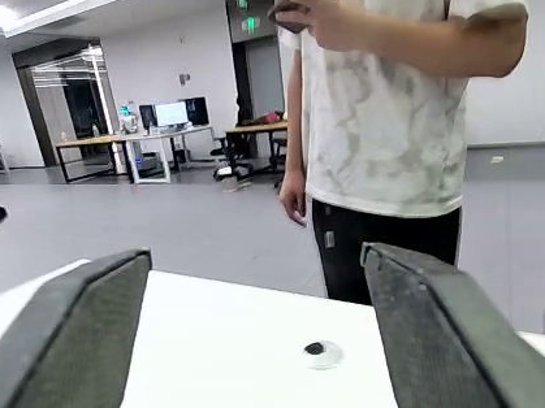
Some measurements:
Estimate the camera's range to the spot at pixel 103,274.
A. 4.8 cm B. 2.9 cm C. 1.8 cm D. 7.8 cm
D

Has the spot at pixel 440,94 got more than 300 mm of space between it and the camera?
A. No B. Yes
B

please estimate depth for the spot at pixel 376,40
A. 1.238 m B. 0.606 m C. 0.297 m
B

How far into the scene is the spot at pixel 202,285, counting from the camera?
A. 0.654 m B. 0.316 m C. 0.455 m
A

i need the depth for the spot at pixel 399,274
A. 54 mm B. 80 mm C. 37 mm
B

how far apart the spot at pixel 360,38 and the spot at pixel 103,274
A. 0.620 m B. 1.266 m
A

